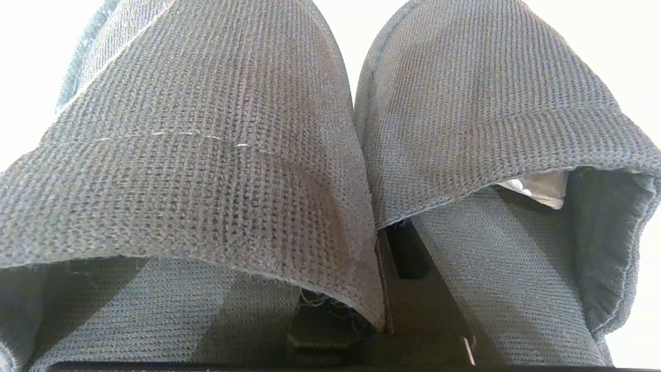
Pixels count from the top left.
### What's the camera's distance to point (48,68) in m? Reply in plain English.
I'd say 0.42 metres.

